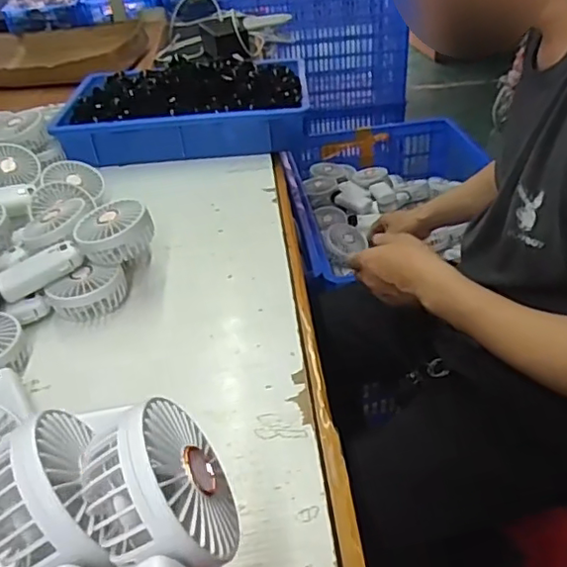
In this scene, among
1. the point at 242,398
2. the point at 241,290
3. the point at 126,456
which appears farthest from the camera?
the point at 241,290

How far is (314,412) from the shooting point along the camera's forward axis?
1.860 feet

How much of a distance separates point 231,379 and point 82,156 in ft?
1.866

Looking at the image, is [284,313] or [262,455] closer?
[262,455]

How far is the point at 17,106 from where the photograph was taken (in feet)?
4.182

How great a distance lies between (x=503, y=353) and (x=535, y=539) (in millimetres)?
330

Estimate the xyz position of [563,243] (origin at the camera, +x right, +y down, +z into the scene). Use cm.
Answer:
(27.1, -3.8, 56.8)

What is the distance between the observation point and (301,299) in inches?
28.55

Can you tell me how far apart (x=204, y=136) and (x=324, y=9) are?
1.140m

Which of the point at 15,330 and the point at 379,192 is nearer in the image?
the point at 15,330

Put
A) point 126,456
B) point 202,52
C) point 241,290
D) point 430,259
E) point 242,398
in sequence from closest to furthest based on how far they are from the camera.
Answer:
point 126,456 < point 242,398 < point 430,259 < point 241,290 < point 202,52

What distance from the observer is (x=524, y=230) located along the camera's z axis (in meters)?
0.613

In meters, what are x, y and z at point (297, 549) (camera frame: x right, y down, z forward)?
(0.011, 0.204, 0.453)

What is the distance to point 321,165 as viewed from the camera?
1.454 m

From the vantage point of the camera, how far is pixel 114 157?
99.4cm

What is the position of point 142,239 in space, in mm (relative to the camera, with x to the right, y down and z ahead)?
(-163, -50, 695)

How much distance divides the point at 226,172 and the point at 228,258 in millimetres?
240

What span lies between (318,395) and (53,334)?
1.025ft

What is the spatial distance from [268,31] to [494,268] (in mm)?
1232

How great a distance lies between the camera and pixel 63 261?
2.235ft

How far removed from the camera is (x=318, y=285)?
39.92 inches

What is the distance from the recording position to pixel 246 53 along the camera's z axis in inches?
56.69

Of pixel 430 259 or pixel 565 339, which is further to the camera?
pixel 430 259
